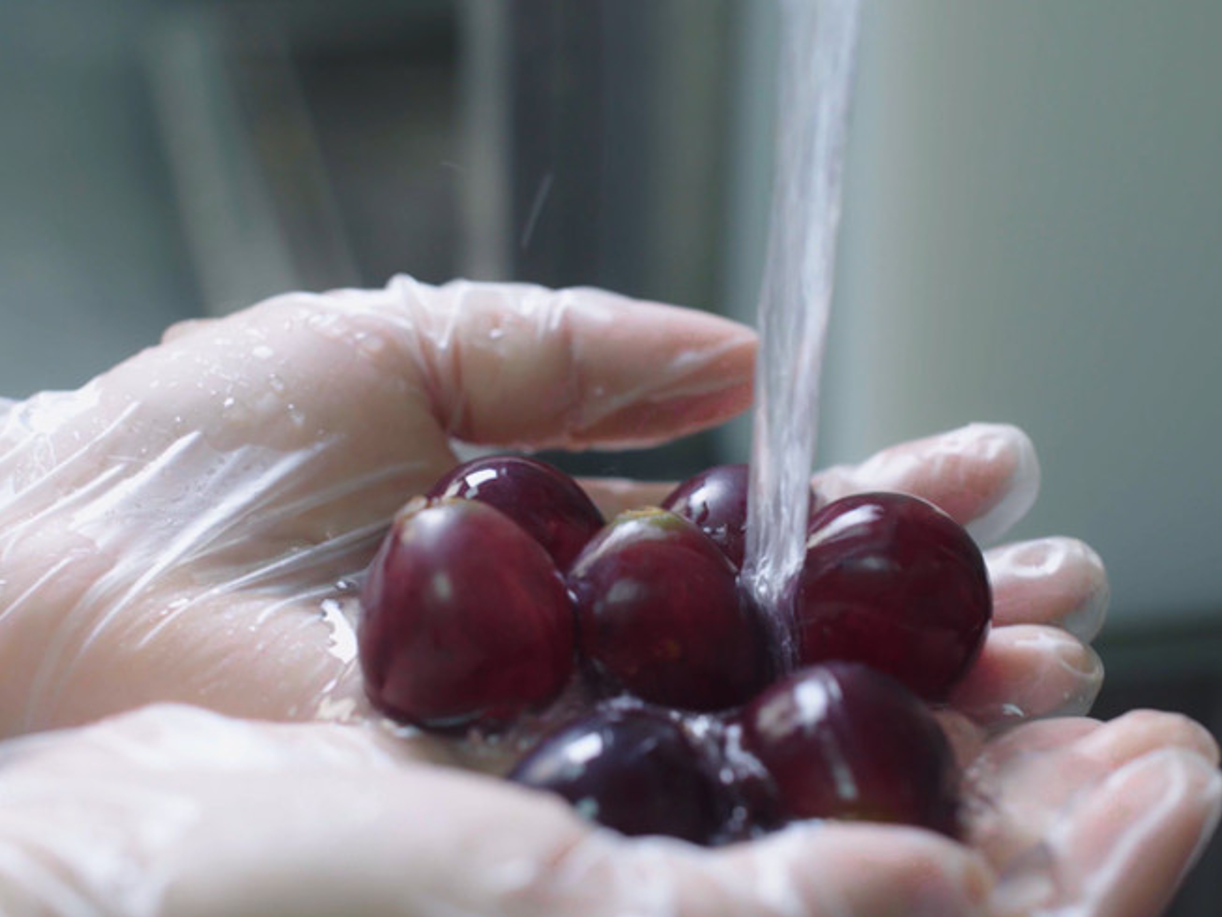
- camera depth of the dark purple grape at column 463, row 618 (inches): 10.9
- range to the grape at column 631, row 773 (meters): 0.253
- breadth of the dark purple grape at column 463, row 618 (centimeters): 2.9
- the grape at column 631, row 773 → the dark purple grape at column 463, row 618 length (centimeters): 3.7
